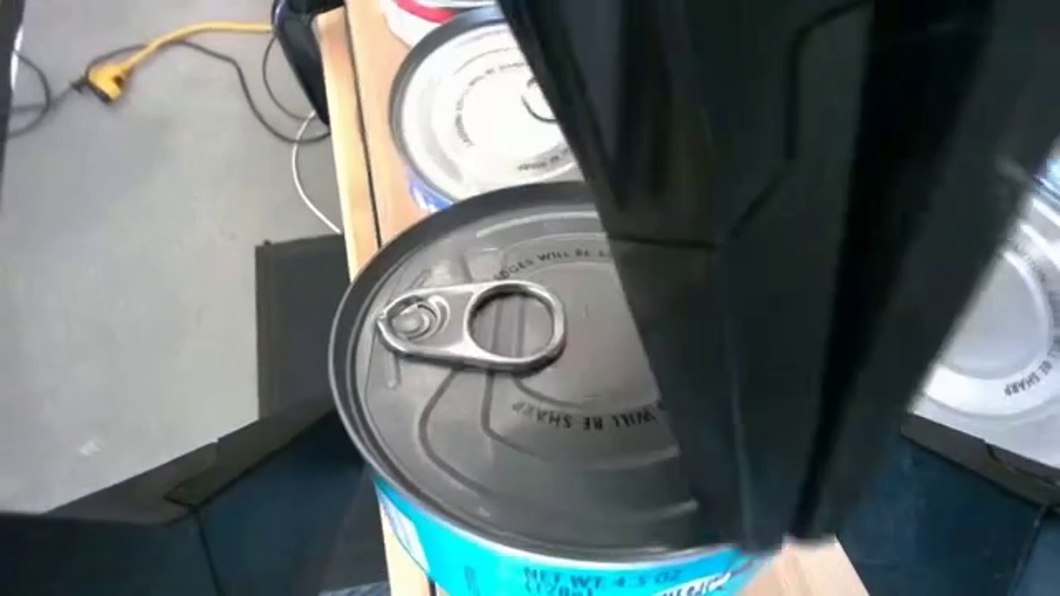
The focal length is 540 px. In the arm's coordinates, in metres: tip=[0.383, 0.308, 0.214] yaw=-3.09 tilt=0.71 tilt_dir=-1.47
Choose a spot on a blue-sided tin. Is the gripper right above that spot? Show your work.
Blue-sided tin: at (496, 381)
Spot straight below the gripper: (584, 396)
Offset right in the image ≈ -0.016 m
Offset up in the image ≈ -0.001 m
Image right, in the arm's axes = (cos(yaw), sin(yaw)) = (cos(-3.09), sin(-3.09)) = (-0.999, -0.052)
Image up, in the arm's axes = (-sin(yaw), cos(yaw)) = (0.052, -0.999)
Move = offset right * image right + offset up * image up = -0.016 * (-0.999, -0.052) + (-0.001) * (0.052, -0.999) = (0.016, 0.002) m
Target = tip + move = (0.383, 0.308) + (0.016, 0.002) = (0.399, 0.310) m
Length of the move = sqrt(0.016^2 + 0.002^2) = 0.016 m
Lined up (within 0.02 m)? 0.016 < 0.02, so yes
